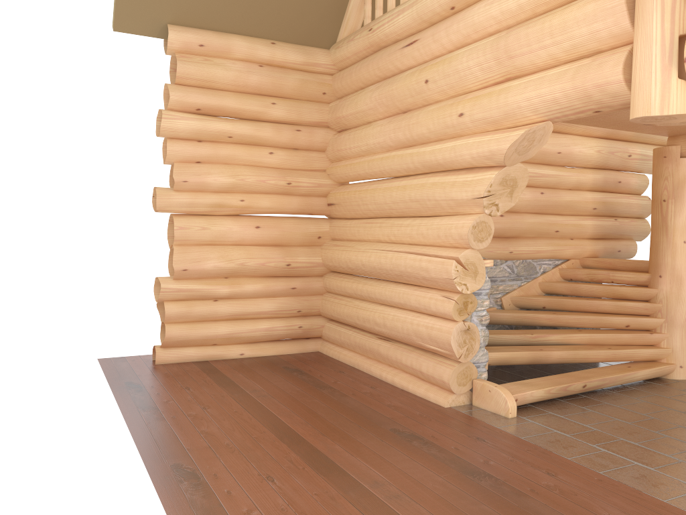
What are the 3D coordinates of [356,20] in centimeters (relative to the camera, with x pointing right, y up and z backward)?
(18, 330, -827)

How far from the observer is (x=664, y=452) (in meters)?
4.93

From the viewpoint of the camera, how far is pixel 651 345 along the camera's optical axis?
7.55 meters

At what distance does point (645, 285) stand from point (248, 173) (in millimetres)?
5492

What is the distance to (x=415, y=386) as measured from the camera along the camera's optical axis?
6570mm

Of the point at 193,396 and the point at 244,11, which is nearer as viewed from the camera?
the point at 193,396

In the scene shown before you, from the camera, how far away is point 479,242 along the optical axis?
6.00 metres

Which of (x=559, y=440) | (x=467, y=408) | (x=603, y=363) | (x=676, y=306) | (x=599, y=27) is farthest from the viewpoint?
(x=603, y=363)

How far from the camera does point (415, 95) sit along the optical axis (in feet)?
21.9

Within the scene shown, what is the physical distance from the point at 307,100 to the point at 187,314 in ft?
11.3

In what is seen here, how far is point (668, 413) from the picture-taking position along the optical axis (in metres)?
6.00

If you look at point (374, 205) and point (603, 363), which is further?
point (603, 363)

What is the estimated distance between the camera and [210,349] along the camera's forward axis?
26.4 feet

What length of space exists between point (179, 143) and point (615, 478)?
6.16 m

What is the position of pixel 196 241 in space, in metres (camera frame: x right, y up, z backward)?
(-1.95, 0.21, -7.93)

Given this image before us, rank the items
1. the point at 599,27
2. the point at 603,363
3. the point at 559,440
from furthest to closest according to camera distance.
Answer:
1. the point at 603,363
2. the point at 559,440
3. the point at 599,27

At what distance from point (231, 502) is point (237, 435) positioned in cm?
127

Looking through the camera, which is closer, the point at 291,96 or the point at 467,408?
the point at 467,408

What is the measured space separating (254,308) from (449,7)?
4.57 m

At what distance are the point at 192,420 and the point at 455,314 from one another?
2.76 meters

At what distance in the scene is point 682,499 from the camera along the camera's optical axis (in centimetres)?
405

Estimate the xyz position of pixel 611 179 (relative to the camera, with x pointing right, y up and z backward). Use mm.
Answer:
(3933, 1144, -8710)

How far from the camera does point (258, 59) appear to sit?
318 inches
